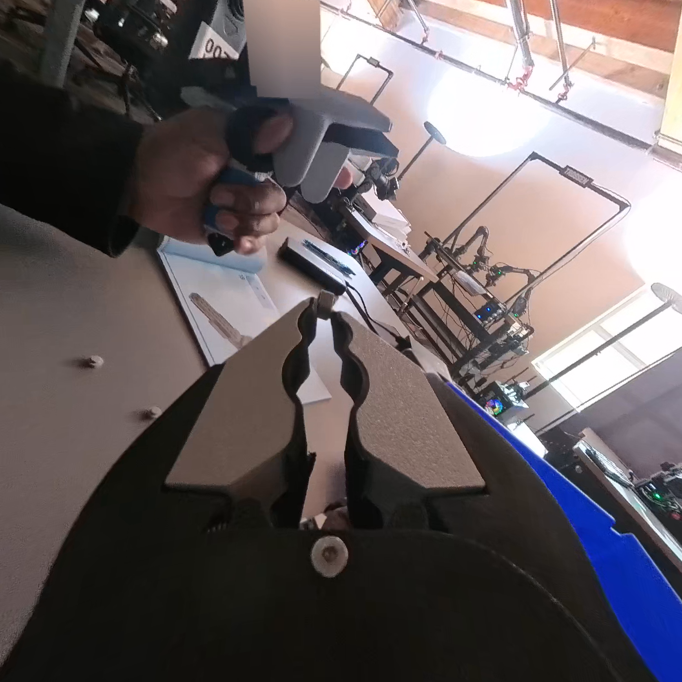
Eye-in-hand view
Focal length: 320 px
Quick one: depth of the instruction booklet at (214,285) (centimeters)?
I'd estimate 33.5 centimeters.
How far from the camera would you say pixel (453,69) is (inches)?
About 173.5 inches from the camera.
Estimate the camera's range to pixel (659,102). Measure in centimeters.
Somewhere near 303.9 centimeters.
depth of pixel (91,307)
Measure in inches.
Around 8.6 inches.
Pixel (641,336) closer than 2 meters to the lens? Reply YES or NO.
NO
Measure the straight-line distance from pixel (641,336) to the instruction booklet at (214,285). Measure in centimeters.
My estimate is 396.4 centimeters.
